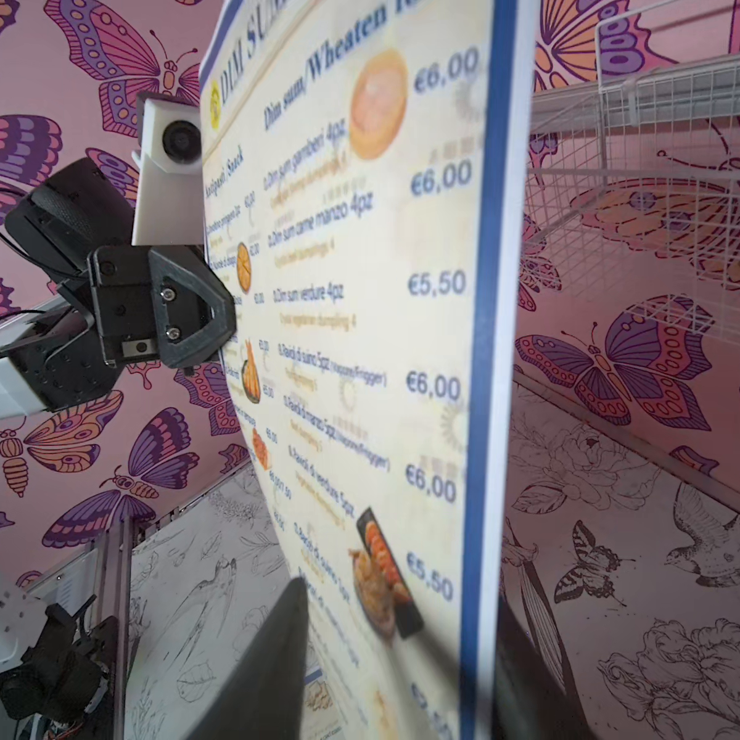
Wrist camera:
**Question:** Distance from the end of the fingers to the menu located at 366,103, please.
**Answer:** approx 0.098 m

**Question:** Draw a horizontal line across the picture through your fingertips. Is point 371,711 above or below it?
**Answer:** below

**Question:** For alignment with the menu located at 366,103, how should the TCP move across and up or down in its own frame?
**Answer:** left by 0.005 m and up by 0.094 m

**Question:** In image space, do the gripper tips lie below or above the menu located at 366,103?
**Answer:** below

